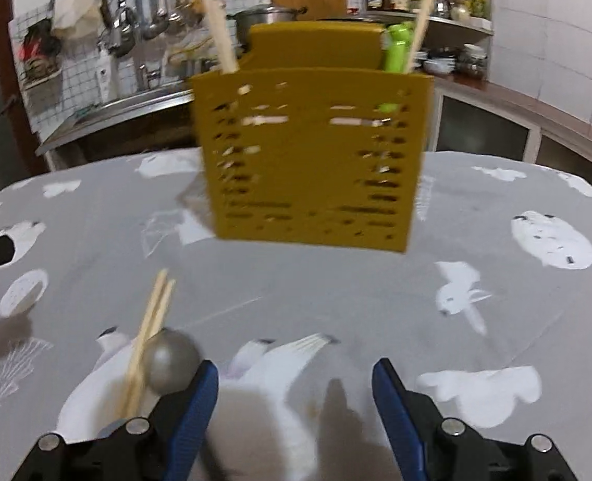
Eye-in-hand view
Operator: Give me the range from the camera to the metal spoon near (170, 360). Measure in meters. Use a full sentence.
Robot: The metal spoon near (170, 360) sits 0.154m from the camera.
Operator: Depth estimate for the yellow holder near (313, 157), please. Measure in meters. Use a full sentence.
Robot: Relative to the camera, the yellow holder near (313, 157) sits at a depth of 0.206m.
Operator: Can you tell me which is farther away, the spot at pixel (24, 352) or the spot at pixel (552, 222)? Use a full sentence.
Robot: Between the spot at pixel (24, 352) and the spot at pixel (552, 222), the one lying at greater depth is the spot at pixel (552, 222).
